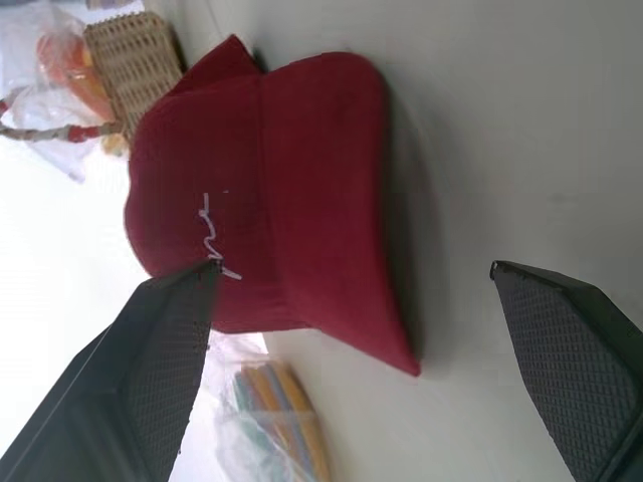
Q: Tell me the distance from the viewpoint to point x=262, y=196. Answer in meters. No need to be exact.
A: 0.20 meters.
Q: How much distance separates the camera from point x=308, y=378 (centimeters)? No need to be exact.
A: 46 centimeters.
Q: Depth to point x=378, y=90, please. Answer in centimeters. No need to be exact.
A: 14 centimeters.
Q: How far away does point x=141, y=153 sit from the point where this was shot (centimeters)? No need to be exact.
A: 23 centimeters.
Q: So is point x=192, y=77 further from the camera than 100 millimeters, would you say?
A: Yep.
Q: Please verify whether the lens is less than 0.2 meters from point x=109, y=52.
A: Nope.
